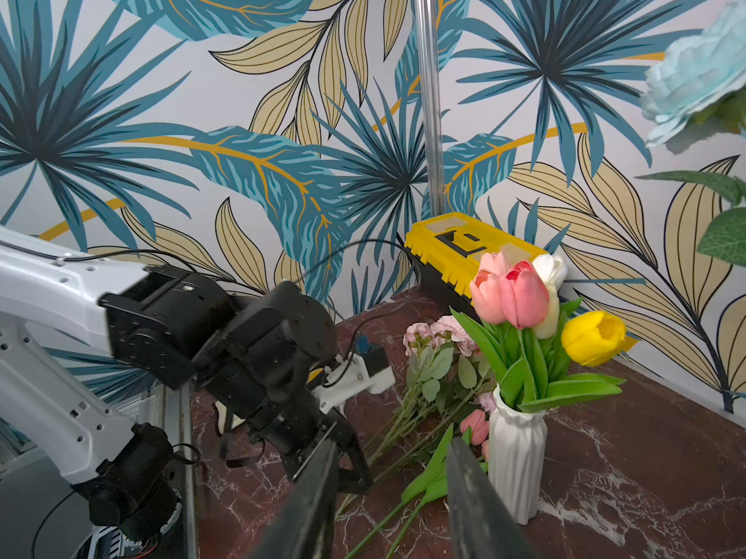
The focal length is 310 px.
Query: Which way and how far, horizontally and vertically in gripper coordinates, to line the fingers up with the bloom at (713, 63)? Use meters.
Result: The sideways and vertical offset from the gripper's axis to the bloom at (713, 63) is 0.159 m right and 0.106 m up.
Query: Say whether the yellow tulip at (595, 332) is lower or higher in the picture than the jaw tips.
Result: The yellow tulip at (595, 332) is higher in the picture.
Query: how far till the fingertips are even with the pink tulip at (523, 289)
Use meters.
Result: Along where the gripper points, the separation between its tips and the pink tulip at (523, 289) is 0.140 m.
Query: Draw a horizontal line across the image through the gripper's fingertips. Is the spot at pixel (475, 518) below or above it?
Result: The spot at pixel (475, 518) appears below the gripper's fingertips in the image.
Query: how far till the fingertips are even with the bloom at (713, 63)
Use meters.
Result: Along where the gripper points, the separation between its tips and the bloom at (713, 63) is 0.123 m.
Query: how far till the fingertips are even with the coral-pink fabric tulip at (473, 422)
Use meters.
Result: Along where the gripper points, the separation between its tips and the coral-pink fabric tulip at (473, 422) is 0.262 m.
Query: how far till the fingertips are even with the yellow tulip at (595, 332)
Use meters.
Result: Along where the gripper points, the separation between its tips and the yellow tulip at (595, 332) is 0.126 m.
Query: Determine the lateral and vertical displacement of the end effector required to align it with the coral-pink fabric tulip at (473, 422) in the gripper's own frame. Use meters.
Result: The in-plane displacement from the gripper axis to the coral-pink fabric tulip at (473, 422) amounts to 0.121 m right and 0.299 m down.
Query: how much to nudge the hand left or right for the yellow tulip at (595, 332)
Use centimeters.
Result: Centering the tool tip on the yellow tulip at (595, 332) calls for a sideways translation of 14.8 cm right.
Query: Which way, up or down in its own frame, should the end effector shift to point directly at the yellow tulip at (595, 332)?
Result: In the gripper's own frame, pointing straight at the yellow tulip at (595, 332) requires the gripper to move down.
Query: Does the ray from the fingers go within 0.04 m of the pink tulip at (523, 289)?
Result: No.
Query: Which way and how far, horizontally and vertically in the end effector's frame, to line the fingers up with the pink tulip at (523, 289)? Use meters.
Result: To center the pink tulip at (523, 289) on the tool axis, the gripper moves 0.096 m right and 0.024 m down.
